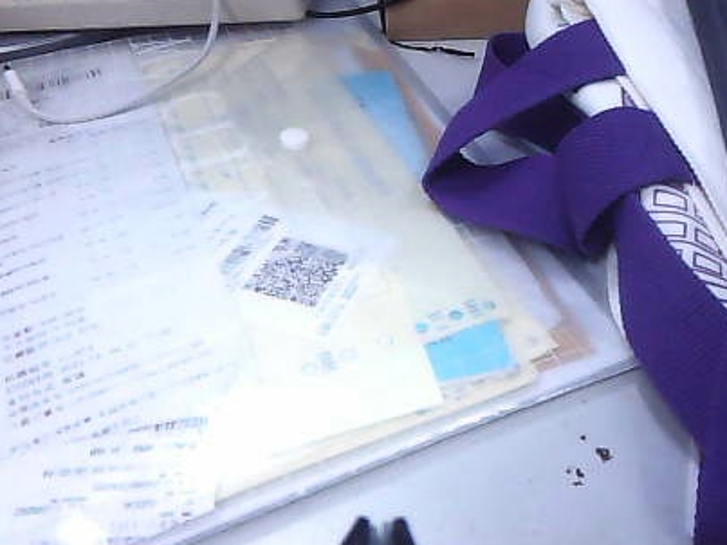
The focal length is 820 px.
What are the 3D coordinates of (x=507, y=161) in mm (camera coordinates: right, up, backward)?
(59, 46, -333)

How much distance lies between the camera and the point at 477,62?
42.6 cm

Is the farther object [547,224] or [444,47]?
[444,47]

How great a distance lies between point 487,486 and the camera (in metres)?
0.24

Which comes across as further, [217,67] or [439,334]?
[217,67]

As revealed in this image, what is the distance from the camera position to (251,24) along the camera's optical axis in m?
0.46

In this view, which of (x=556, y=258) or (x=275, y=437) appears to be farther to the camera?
(x=556, y=258)

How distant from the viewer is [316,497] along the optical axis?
9.59 inches

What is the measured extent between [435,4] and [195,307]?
0.24m

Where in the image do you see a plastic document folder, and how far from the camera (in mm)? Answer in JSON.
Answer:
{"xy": [175, 323], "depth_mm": 287}

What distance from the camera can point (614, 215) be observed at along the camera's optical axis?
0.878 feet

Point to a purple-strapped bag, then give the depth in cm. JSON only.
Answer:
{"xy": [644, 215], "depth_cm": 25.4}

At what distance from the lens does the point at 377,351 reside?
27.0 centimetres

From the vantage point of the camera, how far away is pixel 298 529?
237 millimetres

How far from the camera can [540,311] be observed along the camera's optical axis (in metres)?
0.28

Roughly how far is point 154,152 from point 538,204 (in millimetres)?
173

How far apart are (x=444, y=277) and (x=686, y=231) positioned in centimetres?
8.6

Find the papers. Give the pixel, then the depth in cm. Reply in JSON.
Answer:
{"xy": [67, 215], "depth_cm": 33.9}

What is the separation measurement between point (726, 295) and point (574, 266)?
2.71 inches

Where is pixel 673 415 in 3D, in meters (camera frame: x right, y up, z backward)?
(0.096, -0.045, -0.249)
